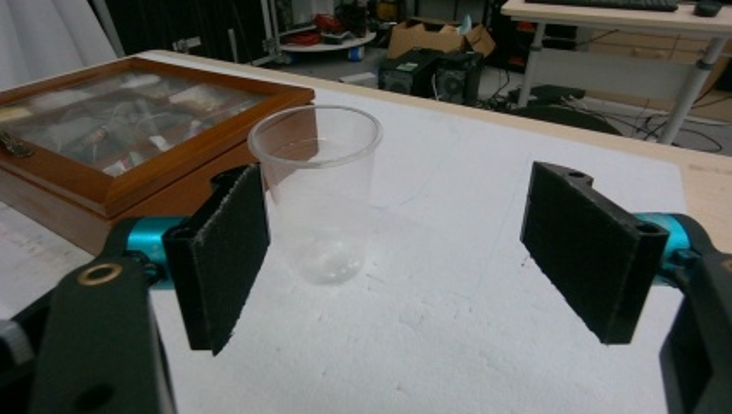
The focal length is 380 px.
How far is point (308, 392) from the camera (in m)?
0.180
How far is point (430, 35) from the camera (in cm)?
241.8
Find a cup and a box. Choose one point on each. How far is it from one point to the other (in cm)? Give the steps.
Cup: pixel (313, 142), depth: about 23.1 cm
Box: pixel (429, 33), depth: about 242.1 cm
Gap across the image: about 116.7 cm
Depth gap = 242.1 - 23.1 = 219.0 cm
Straight-line distance = sqrt(gap across the image^2 + depth gap^2) = sqrt(116.7^2 + 219.0^2) = 248.2 cm
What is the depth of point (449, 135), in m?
0.397
